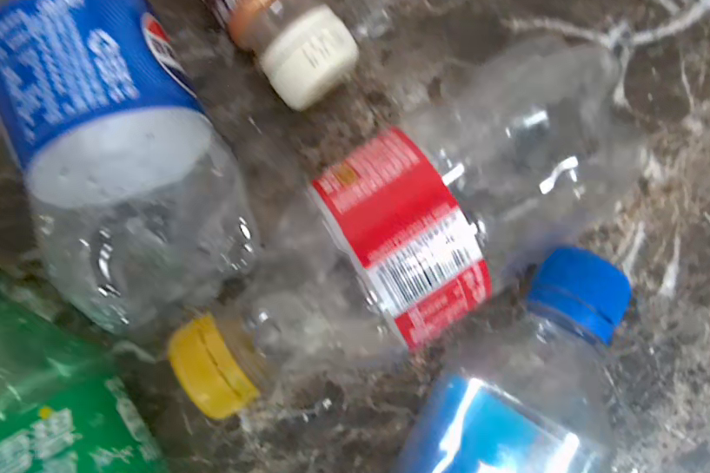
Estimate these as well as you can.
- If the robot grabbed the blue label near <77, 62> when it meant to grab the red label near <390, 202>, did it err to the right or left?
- Left.
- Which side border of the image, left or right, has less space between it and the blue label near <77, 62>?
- Left.
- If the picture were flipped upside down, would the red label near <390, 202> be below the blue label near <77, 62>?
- No.
